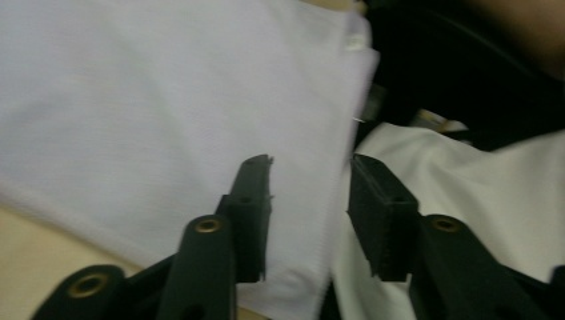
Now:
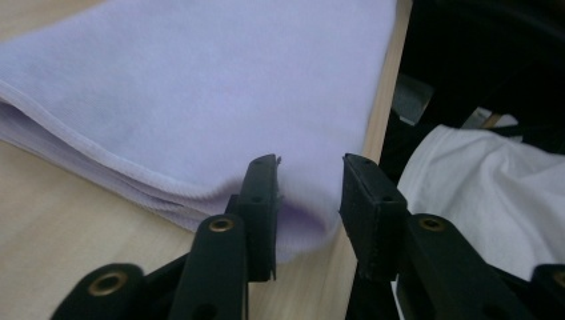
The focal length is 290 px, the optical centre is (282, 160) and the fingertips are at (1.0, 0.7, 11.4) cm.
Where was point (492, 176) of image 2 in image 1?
[428, 169]
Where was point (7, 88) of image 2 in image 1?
out of view
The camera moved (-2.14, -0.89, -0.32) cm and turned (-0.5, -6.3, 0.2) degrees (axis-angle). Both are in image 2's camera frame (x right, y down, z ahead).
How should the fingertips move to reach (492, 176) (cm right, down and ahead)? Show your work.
Same point in image 1: (428, 169)
Lens distortion: small, but the shift is too small to rely on once the turn is undone
Estimated depth ≈ 25.9 cm
Right of the camera ≈ 18.9 cm
Down from the camera ≈ 1.5 cm
Offset = (right, down, depth) − fingertips = (18.9, 1.5, 25.9) − (1.0, 0.7, 11.4) = (17.9, 0.8, 14.5) cm
Between the fingers? no
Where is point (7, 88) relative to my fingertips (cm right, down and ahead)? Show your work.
Same point in image 1: out of view, so can't triangulate
Estimated depth ≈ 11.8 cm
Right of the camera = (x − centre x) × depth / focal length = (7 − 282) × 11.8 / 290 = -11.2 cm
Down from the camera = (y − centre y) × depth / focal length = (88 − 160) × 11.8 / 290 = -2.9 cm
Offset = (right, down, depth) − fingertips = (-11.2, -2.9, 11.8) − (1.0, 0.7, 11.4) = (-12.2, -3.6, 0.4) cm
Between the fingers? no
